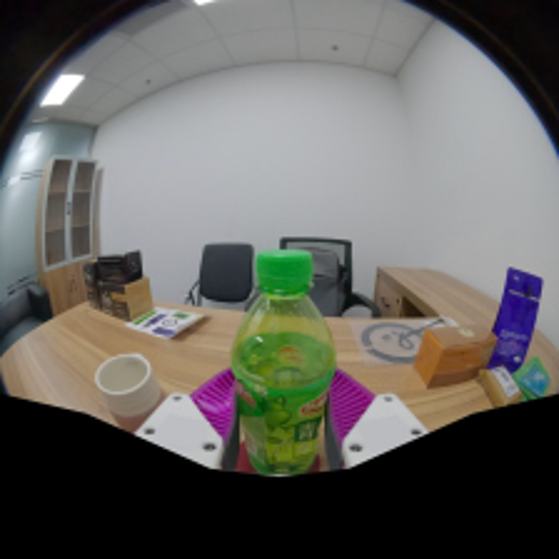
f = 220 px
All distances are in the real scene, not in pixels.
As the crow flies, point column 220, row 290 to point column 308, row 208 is 84.8 centimetres.
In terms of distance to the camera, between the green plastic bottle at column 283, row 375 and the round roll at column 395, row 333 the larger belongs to the round roll.
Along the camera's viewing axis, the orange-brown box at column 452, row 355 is 22.1 centimetres out.
